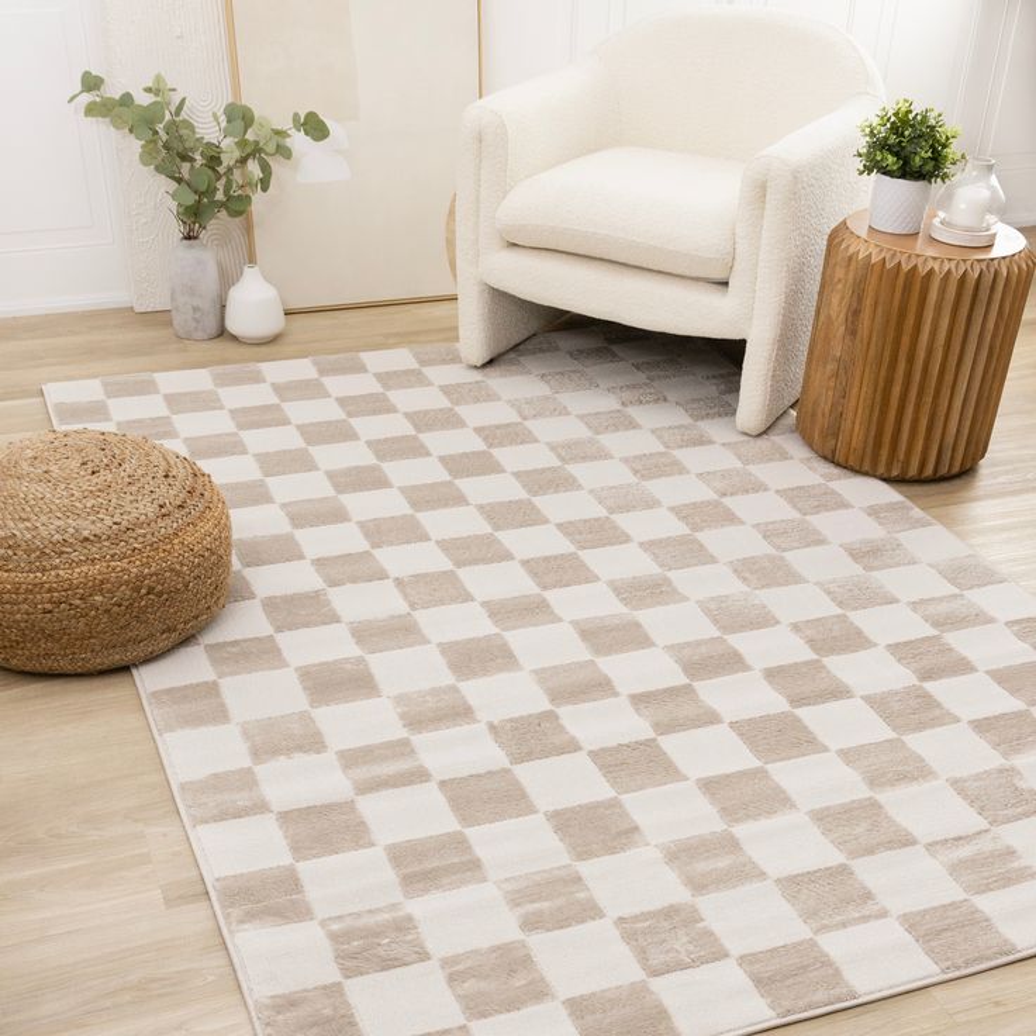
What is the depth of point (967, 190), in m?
2.887
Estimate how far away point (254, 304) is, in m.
3.588
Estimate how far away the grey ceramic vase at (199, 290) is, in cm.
361.1
